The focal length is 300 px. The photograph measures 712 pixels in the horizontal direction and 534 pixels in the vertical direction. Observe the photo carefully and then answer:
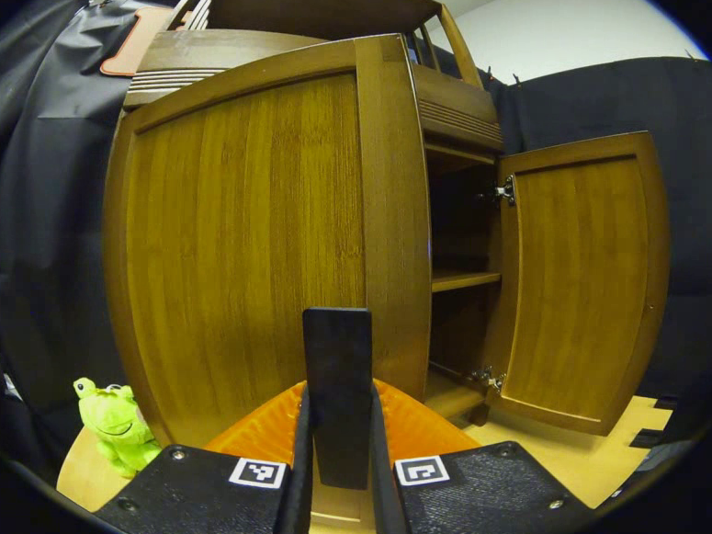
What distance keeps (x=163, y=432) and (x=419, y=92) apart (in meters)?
0.569

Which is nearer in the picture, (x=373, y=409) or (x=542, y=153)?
(x=373, y=409)

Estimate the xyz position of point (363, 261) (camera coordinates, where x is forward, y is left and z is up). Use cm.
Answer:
(15.6, -0.4, 0.3)

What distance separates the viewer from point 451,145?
1.229 ft

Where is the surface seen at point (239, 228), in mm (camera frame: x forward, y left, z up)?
(167, 71, 26)

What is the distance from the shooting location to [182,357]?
18.5 centimetres

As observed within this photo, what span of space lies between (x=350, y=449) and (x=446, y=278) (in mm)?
351

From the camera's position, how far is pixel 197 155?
167 millimetres

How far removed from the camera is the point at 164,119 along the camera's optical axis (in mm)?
166

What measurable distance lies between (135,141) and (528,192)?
19.84 inches

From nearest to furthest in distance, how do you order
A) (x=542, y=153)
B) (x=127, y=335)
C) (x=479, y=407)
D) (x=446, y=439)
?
(x=446, y=439) < (x=127, y=335) < (x=542, y=153) < (x=479, y=407)

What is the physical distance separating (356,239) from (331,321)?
6.0 cm

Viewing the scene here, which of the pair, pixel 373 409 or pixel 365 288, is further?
pixel 365 288

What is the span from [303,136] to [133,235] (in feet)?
0.529

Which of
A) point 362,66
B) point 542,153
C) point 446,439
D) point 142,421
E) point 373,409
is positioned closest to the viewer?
point 446,439

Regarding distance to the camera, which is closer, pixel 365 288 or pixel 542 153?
pixel 365 288

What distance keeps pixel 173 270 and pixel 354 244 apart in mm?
131

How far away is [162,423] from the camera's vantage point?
0.209 meters

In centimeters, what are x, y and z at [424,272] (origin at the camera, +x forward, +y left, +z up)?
(15.0, -3.6, -0.3)

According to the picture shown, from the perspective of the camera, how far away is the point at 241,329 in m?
0.171

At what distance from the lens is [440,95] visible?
35.2cm

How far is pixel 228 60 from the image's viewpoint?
8.72 inches

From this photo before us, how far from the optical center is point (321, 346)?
114mm
